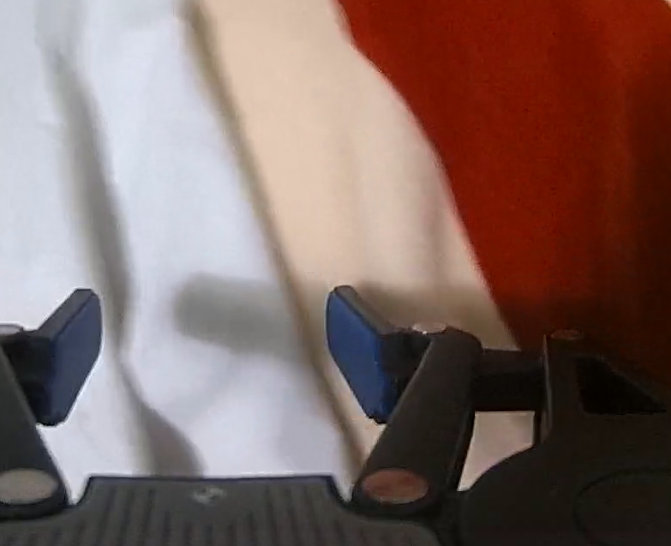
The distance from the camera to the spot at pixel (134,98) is 23 centimetres.
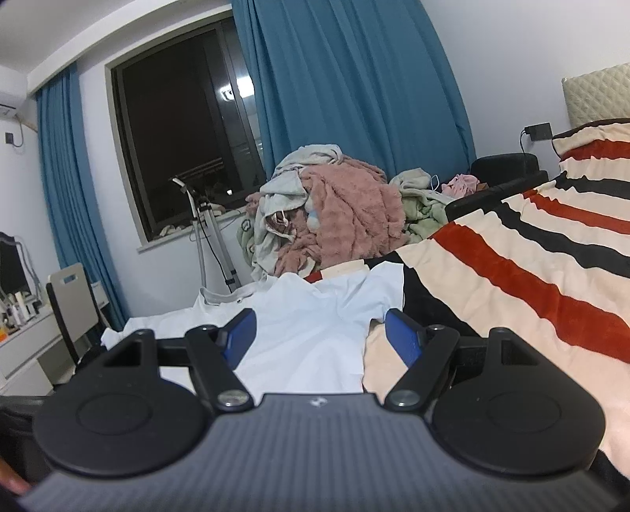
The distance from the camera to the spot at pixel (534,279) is 44 centimetres.
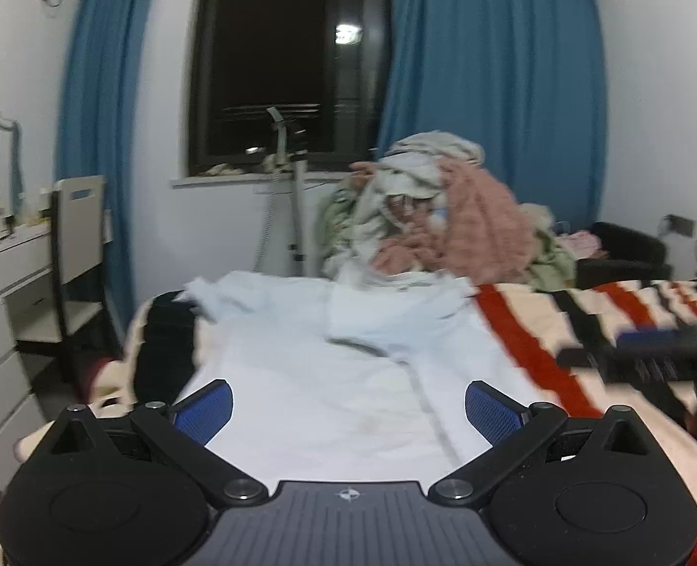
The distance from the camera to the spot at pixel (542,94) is 162 centimetres.
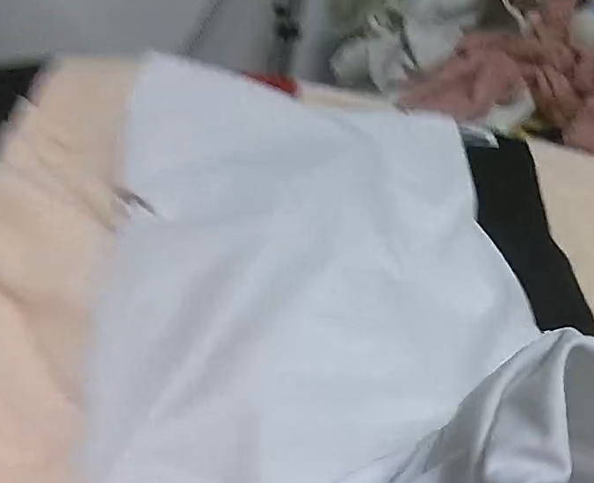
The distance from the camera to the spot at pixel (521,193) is 45 centimetres.
